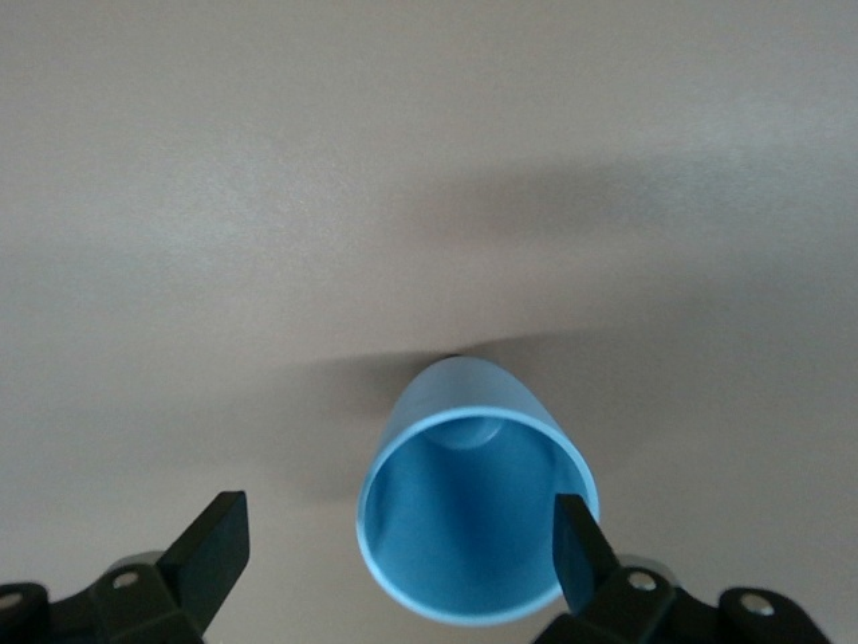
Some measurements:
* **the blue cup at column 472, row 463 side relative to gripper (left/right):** Right
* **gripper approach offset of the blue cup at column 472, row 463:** 3.4 in
